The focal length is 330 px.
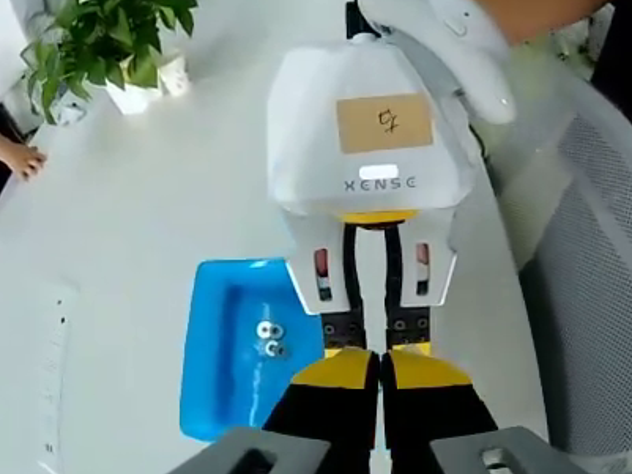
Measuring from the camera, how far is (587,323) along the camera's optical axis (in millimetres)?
225

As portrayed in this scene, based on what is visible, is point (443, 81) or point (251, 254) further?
point (251, 254)

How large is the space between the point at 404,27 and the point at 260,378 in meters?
0.30

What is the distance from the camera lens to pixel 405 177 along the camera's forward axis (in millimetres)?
83

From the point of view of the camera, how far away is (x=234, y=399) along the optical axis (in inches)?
11.37

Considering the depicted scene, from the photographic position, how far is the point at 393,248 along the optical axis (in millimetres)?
161

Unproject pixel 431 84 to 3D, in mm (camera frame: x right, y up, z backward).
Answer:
(33, 45, -86)

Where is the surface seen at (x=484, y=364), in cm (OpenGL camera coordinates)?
(14.7, -12.1, -26.0)

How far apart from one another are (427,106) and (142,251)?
1.386 ft

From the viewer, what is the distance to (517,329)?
0.27 m

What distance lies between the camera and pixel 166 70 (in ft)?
1.75

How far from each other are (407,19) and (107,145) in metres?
0.68

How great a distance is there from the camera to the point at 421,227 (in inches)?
6.00

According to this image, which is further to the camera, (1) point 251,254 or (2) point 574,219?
(1) point 251,254

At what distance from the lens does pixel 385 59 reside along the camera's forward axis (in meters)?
0.08

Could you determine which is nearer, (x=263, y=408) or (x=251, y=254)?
(x=263, y=408)

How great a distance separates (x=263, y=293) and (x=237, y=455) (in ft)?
0.94

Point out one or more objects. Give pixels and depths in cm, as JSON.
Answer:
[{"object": "blue container", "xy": [218, 366], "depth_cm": 30.5}, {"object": "washers", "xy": [267, 336], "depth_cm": 31.3}]
